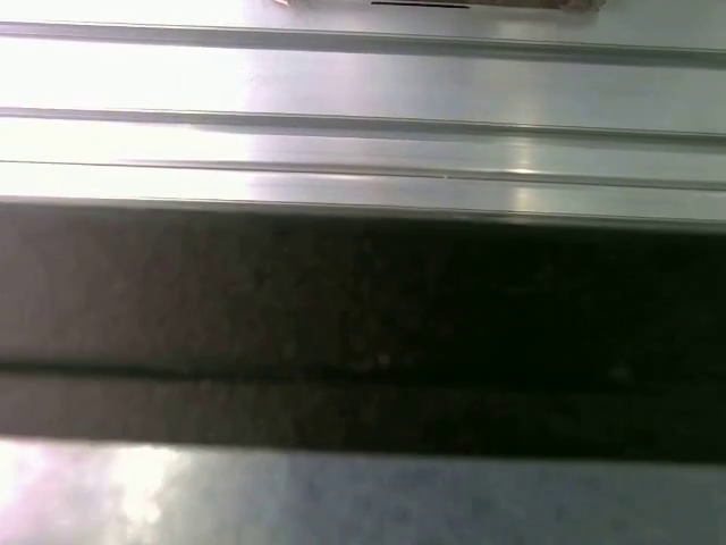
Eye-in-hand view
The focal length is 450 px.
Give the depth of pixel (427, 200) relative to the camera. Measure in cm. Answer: About 20.8 cm.
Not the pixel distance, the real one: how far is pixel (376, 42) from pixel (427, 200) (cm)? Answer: About 7.6 cm.
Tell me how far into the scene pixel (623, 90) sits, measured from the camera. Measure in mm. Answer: About 207 mm.
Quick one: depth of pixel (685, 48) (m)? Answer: About 0.206 m.
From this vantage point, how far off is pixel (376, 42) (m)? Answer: About 0.205 m.
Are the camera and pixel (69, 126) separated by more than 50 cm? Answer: No.
